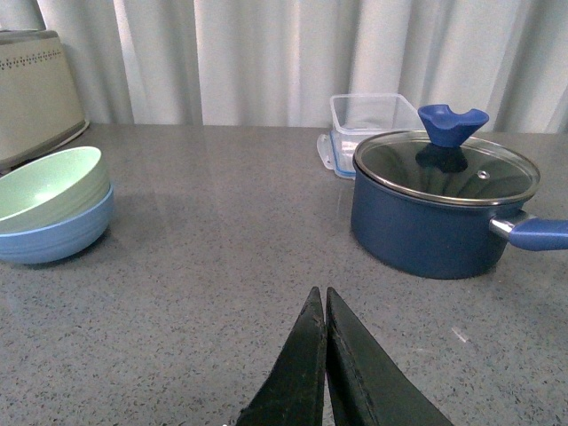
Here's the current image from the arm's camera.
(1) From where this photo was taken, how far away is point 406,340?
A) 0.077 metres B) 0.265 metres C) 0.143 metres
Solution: B
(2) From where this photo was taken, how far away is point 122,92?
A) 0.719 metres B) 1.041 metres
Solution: A
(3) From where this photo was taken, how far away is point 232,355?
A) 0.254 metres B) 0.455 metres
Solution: A
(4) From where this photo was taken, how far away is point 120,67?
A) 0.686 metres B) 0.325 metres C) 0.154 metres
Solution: A
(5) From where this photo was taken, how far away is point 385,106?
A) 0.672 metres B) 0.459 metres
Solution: A
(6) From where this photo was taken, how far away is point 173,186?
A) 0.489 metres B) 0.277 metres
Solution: A
